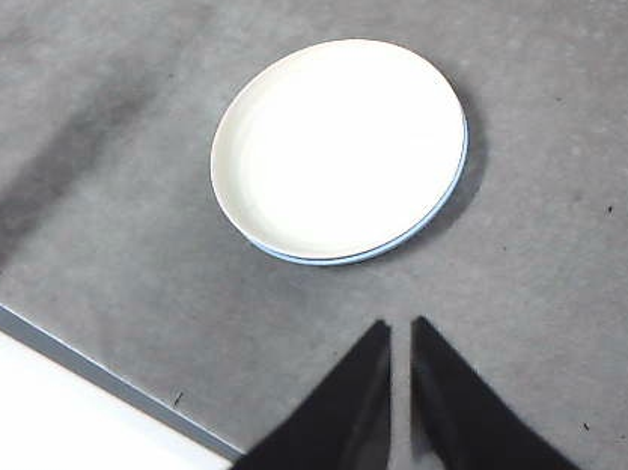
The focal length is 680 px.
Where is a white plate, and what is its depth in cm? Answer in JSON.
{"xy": [341, 146], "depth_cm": 55.2}
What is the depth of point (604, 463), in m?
0.39
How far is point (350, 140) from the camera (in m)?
0.55
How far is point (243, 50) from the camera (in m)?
0.66
